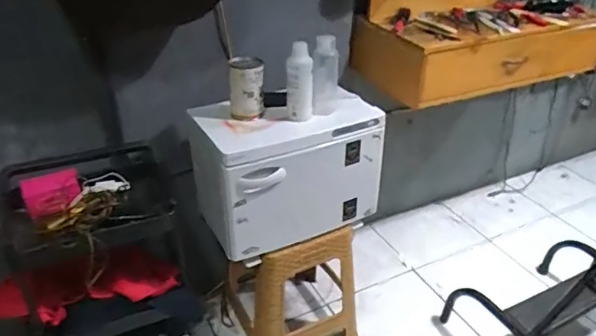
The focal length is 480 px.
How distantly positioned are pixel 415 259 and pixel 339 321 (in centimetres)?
61.8

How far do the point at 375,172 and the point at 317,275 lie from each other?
2.143 ft

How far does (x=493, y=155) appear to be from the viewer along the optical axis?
228.9 centimetres

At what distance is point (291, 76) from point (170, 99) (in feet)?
1.425

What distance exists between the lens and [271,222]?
1224mm

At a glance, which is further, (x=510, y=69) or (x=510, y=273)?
(x=510, y=273)

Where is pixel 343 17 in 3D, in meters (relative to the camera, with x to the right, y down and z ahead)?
(0.144, -0.473, 1.517)

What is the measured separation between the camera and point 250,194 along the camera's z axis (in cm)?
115.2

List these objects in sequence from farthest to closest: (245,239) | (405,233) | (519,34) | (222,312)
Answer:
(405,233) → (222,312) → (519,34) → (245,239)

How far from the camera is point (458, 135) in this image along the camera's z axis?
7.149 ft

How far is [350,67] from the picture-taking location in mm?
1698

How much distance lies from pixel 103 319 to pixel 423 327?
40.85 inches

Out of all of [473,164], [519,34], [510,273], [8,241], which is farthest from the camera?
[473,164]

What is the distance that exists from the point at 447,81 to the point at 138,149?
0.899 metres

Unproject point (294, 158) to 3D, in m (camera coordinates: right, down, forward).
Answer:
(-0.010, -0.022, 1.171)

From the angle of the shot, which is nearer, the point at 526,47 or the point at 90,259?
the point at 90,259

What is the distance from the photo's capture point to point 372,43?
5.138 feet

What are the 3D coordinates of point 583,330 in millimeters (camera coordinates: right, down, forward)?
(963, 547, 1651)

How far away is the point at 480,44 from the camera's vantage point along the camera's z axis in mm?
1406

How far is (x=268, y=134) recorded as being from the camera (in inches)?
44.96

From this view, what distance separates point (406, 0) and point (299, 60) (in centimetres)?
62.0

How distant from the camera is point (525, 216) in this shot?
224.2cm

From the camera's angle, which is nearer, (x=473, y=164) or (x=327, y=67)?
(x=327, y=67)
